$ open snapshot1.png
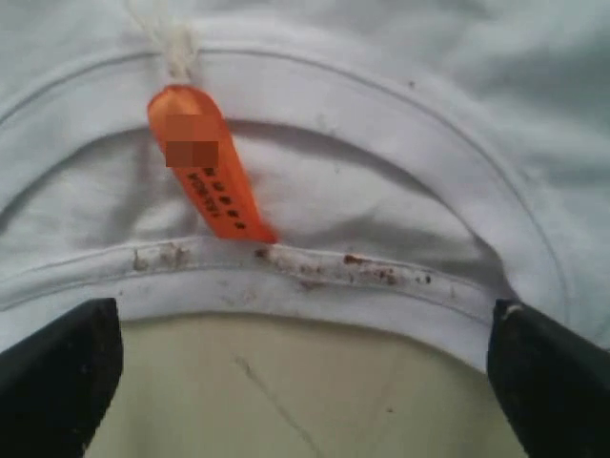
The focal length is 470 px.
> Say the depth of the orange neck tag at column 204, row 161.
12.8cm
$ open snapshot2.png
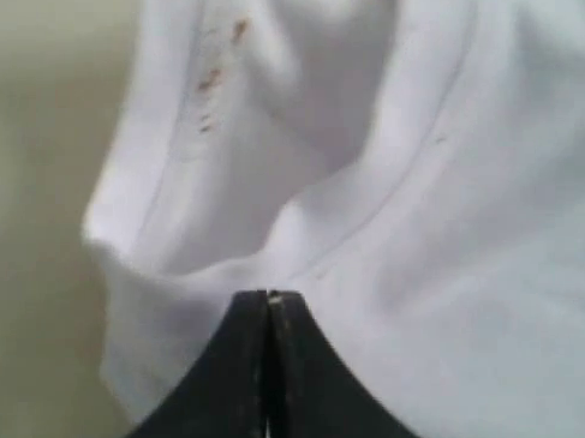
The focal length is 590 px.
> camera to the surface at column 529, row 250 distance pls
17.2cm
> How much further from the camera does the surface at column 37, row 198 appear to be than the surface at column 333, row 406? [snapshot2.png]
9.2cm
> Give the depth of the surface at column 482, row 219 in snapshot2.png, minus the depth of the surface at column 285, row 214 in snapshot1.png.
2.6cm
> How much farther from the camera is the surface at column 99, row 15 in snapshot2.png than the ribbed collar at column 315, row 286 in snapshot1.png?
2.4cm
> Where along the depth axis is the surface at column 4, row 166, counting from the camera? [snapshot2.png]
17.2cm
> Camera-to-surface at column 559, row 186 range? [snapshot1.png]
14.4cm
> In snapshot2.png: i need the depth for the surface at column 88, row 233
16.2cm
